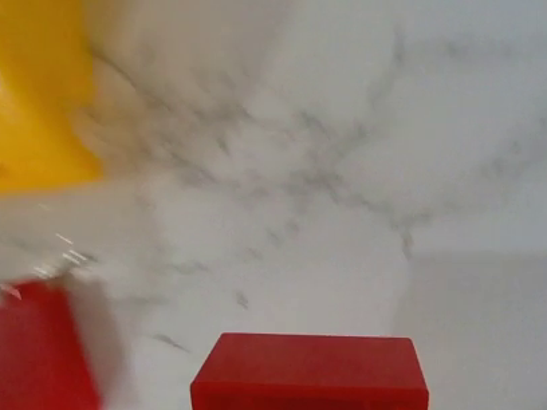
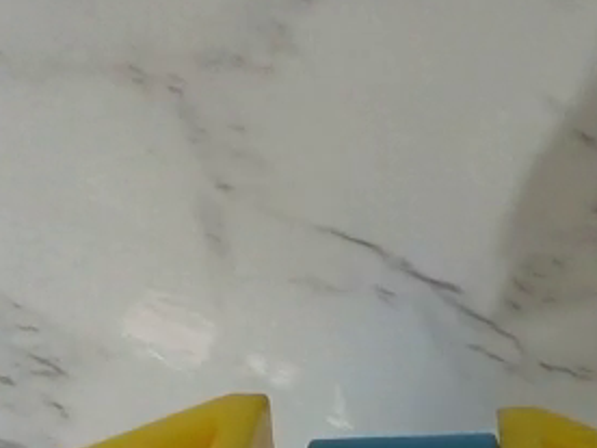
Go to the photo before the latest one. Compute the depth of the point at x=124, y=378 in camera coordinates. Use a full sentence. The range from the camera to the point at x=124, y=378 is 5.8 inches.
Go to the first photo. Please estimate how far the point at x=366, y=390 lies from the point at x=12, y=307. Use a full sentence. The straight-line distance between the point at x=366, y=390 and the point at x=12, y=307 is 4.0 inches.
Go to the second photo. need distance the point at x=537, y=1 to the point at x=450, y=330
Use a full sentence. Going straight from the point at x=537, y=1 to the point at x=450, y=330 covers 1.8 inches.
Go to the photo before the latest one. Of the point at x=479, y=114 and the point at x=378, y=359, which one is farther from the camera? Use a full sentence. Of the point at x=378, y=359 and the point at x=479, y=114, the more remote from the camera is the point at x=479, y=114.
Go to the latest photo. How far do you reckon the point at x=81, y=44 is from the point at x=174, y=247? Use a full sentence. The Euclidean distance from the point at x=81, y=44 to the point at x=174, y=247 measures 1.1 inches.
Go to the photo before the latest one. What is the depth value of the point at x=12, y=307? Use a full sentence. Measured from the camera, the point at x=12, y=307 is 5.3 inches away.
